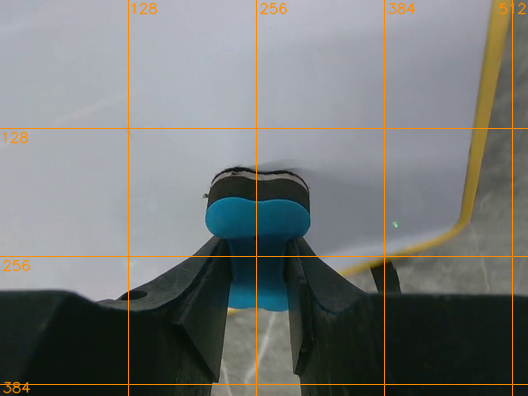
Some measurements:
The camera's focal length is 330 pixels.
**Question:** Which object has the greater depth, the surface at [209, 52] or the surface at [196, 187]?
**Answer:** surface at [196, 187]

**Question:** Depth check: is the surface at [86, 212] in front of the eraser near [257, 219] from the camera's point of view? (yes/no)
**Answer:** No.

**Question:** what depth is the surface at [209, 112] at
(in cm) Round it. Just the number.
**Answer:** 11

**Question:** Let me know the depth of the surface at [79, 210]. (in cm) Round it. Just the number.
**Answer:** 13

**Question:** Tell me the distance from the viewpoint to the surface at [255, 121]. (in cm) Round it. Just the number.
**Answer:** 12

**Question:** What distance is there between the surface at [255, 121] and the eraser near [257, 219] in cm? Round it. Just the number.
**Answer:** 3

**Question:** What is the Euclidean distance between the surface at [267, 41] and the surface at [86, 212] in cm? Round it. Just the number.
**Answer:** 10

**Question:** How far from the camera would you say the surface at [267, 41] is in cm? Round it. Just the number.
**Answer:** 10

